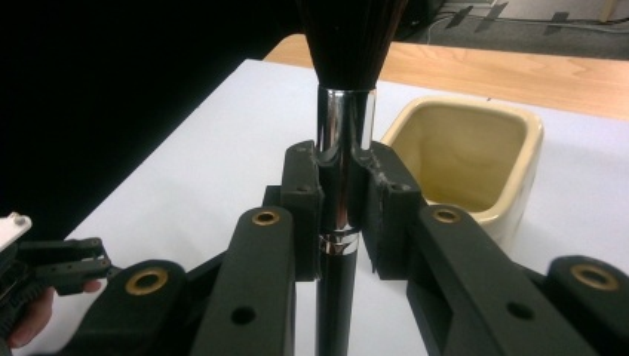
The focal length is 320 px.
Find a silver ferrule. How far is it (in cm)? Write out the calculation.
Position in the image: (346, 107)
Edge pixels: (342, 235), (346, 91)
Span in the image = sqrt((346 - 342)^2 + (235 - 91)^2) = 144 px
Real span: about 4.2 cm
Depth = focal length * real span / span in the image = 320 * 4.2 / 144 = 9.3 cm
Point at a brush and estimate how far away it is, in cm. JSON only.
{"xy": [350, 25], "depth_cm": 7.4}
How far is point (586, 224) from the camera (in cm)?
23.2
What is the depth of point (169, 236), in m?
0.379
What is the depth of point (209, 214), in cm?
37.7
